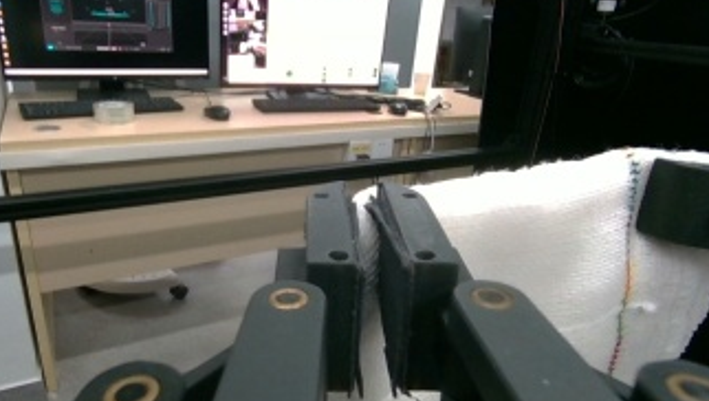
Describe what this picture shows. Dark gripper jaws are closed on a piece of white fabric, with a desk holding monitors, keyboards and mice in the background.
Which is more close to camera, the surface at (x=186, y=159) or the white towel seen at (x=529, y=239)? Should be the white towel seen at (x=529, y=239).
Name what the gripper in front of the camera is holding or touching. White fabric, like a towel
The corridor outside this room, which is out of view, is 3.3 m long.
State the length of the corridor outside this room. The corridor outside this room is 3.3 m long.
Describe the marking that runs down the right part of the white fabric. A thin line of multicoloured stitching runs down it.
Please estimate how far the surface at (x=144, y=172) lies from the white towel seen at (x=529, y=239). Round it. They're about 1.2m apart.
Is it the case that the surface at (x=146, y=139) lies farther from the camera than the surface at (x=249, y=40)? Nope
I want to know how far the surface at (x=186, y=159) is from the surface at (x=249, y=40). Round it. Around 0.6m, point to point.
